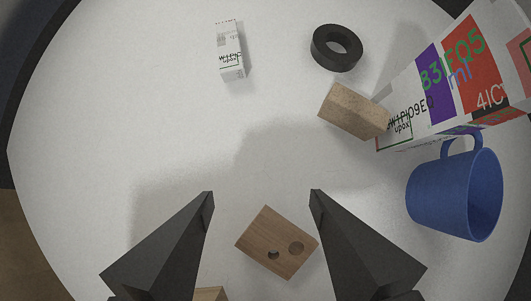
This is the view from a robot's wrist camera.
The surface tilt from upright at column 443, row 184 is 2 deg.
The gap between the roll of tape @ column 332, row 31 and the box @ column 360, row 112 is 4.0 cm.
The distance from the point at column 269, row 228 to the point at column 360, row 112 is 12.5 cm.
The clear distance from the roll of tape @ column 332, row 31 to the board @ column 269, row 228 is 15.8 cm.
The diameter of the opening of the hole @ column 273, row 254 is 1.0 cm.
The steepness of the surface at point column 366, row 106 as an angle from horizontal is 0 deg.
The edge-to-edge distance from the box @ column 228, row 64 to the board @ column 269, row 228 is 13.1 cm.
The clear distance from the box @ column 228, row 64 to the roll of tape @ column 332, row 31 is 7.8 cm.
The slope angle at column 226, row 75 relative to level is 89 deg.
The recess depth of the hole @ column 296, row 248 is 0.8 cm.
